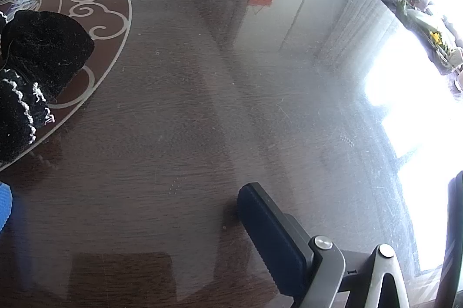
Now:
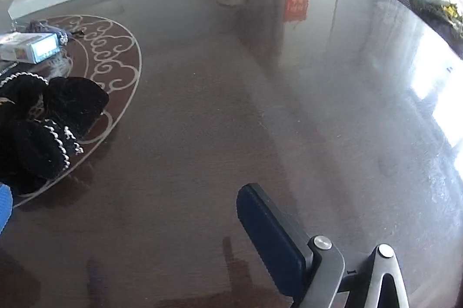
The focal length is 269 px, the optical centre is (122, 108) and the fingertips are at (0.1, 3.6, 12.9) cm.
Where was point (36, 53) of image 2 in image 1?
out of view
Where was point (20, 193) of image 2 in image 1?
out of view
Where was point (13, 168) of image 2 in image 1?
out of view
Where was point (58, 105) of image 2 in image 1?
[26, 49]
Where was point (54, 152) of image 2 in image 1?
[16, 121]
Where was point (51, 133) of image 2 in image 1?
[13, 91]
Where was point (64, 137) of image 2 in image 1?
[31, 99]
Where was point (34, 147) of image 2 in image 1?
out of view
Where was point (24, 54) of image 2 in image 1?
out of view
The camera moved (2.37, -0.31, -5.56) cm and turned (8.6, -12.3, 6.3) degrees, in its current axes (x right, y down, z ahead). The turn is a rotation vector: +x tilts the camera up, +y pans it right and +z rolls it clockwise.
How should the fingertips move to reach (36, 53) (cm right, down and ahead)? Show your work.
In image 1: out of view, so can't triangulate
Depth: about 27.0 cm
Right of the camera: about -9.1 cm
Down from the camera: about -5.9 cm
From the fingertips = (right, down, depth) - fingertips = (-9.1, -5.9, 27.0) - (0.1, 3.6, 12.9) = (-9.2, -9.5, 14.1) cm
If I closed now, would that point be between the fingertips? no
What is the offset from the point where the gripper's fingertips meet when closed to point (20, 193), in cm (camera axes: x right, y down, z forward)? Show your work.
In image 1: out of view, so can't triangulate
Depth: about 16.6 cm
Right of the camera: about -6.9 cm
Down from the camera: about 5.7 cm
From the fingertips = (right, down, depth) - fingertips = (-6.9, 5.7, 16.6) - (0.1, 3.6, 12.9) = (-7.0, 2.1, 3.7) cm
If I closed now, would that point be between the fingertips? no
